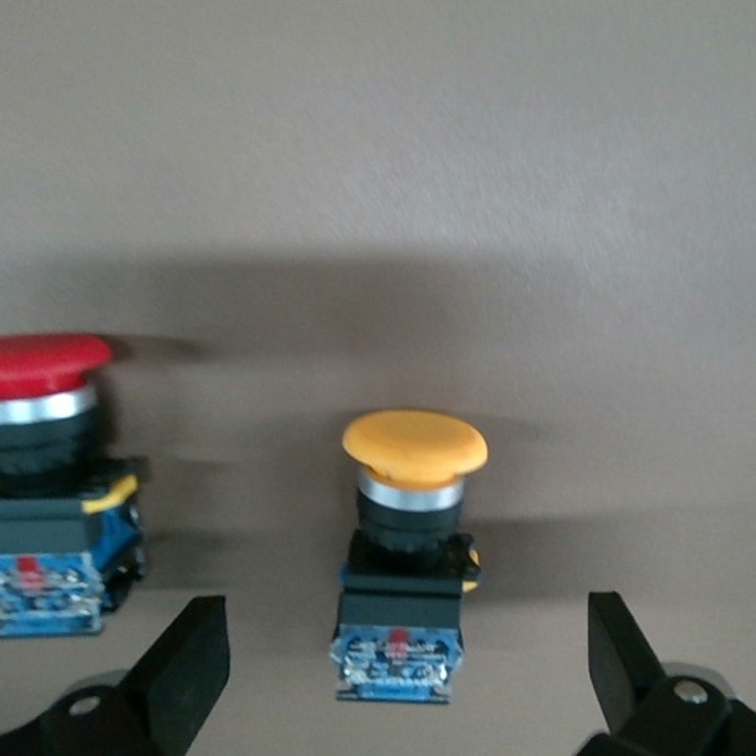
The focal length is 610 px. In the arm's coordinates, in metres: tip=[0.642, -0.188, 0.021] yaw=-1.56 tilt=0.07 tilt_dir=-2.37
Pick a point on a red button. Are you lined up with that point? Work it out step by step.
Red button: at (27, 361)
Where the gripper would land: (407, 596)
Error right in the image ≈ -0.094 m
Error up in the image ≈ 0.067 m
Image right, in the arm's axes = (cos(yaw), sin(yaw)) = (cos(-1.56), sin(-1.56)) = (0.011, -1.000)
Image up, in the arm's axes = (-sin(yaw), cos(yaw)) = (1.000, 0.011)
Move = error right × image right + error up × image up = -0.094 × (0.011, -1.000) + 0.067 × (1.000, 0.011) = (0.066, 0.095) m
New position = tip + move = (0.642, -0.188) + (0.066, 0.095) = (0.708, -0.093) m
Distance to move = √(0.066² + 0.095²) = 0.116 m
Lined up (within 0.02 m)? 0.116 ≥ 0.02, so no
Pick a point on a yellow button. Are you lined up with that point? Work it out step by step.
Yellow button: at (413, 446)
Where the gripper would land: (407, 596)
Error right in the image ≈ 0.002 m
Error up in the image ≈ 0.041 m
Image right, in the arm's axes = (cos(yaw), sin(yaw)) = (cos(-1.56), sin(-1.56)) = (0.011, -1.000)
Image up, in the arm's axes = (-sin(yaw), cos(yaw)) = (1.000, 0.011)
Move = error right × image right + error up × image up = 0.002 × (0.011, -1.000) + 0.041 × (1.000, 0.011) = (0.041, -0.002) m
New position = tip + move = (0.642, -0.188) + (0.041, -0.002) = (0.683, -0.190) m
Distance to move = √(0.041² + (-0.002)²) = 0.041 m
Lined up (within 0.02 m)? 0.041 ≥ 0.02, so no
